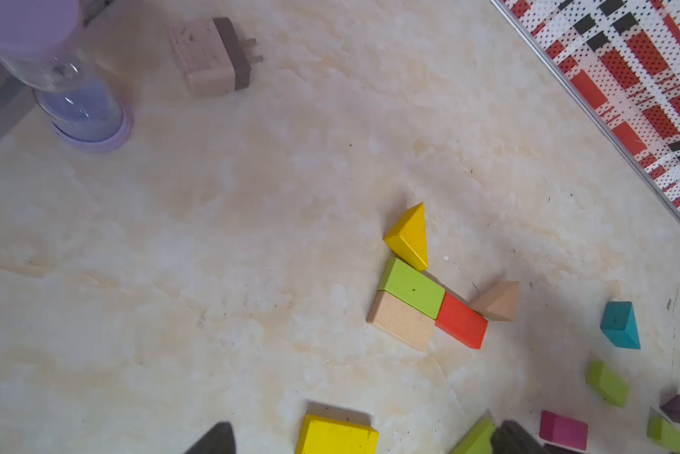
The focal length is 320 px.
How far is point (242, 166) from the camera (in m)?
0.252
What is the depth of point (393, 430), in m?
0.281
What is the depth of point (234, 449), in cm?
9.9
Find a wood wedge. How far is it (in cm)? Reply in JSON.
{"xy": [497, 301], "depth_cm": 31.3}
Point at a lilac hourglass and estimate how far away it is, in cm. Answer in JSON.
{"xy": [54, 73], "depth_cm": 15.1}
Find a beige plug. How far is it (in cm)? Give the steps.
Pixel: (213, 58)
Edges: (179, 64), (243, 48)
Apparent span = √((243 - 179)² + (64 - 48)²) = 66 px
Physical span ≈ 4.7 cm
Depth = focal length × physical span / apparent span = 320 × 4.7 / 66 = 22.8 cm
